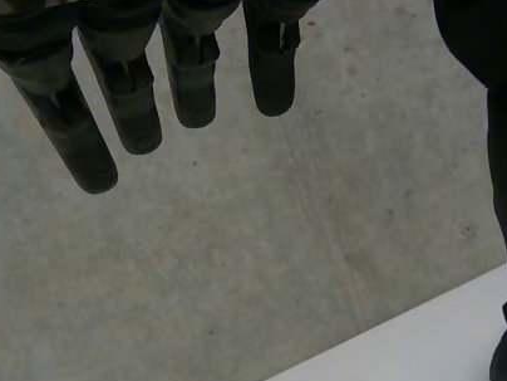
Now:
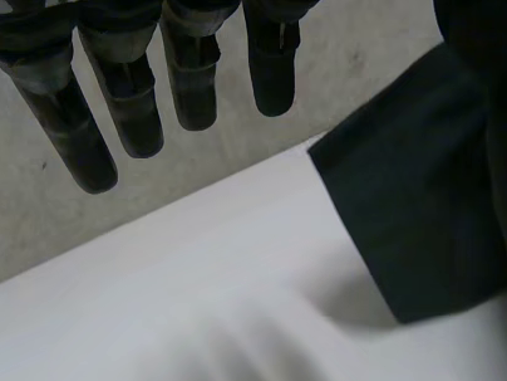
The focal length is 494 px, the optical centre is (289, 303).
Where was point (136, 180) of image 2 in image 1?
[279, 340]
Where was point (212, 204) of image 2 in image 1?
[348, 366]
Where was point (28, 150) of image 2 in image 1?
[200, 321]
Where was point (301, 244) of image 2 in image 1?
out of view
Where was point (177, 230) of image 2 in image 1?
out of view
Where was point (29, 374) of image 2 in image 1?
out of view
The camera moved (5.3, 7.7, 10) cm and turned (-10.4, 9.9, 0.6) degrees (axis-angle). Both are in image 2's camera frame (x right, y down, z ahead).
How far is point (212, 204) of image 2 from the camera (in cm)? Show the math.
Match in image 1: (348, 366)
Lens distortion: small
Without the rotation = (348, 366) rotated by (10.4, -9.9, -0.6) degrees = (262, 275)
Shift in y = 275 − 204 = 71 px
Pixels from centre = 275 − 303 = -28 px
Depth = (focal length × move down − pixels from centre × move ahead) ÷ shift = (494 × 7.7 − (-28) × 10) ÷ 71 = (3803.8 − (-280)) ÷ 71 = 4083.8 ÷ 71 = 57.5 cm
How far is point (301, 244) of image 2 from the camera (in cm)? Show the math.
Match in image 1: out of view, so can't triangulate
Depth ≈ 38.4 cm
